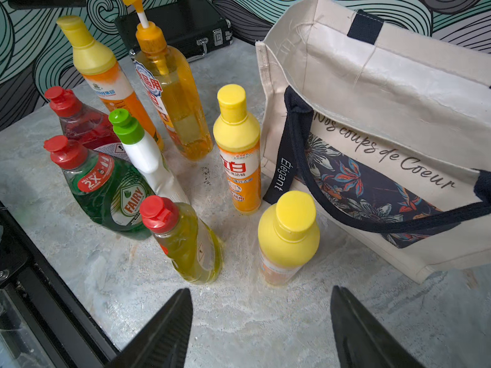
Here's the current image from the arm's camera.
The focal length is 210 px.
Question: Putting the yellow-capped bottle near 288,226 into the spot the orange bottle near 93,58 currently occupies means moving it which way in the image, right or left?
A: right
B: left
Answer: B

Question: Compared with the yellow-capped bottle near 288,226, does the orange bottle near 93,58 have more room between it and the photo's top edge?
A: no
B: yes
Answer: A

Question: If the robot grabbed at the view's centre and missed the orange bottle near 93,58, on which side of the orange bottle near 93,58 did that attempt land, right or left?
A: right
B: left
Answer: A

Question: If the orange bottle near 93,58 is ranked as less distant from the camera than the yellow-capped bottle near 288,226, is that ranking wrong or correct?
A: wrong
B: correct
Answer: A

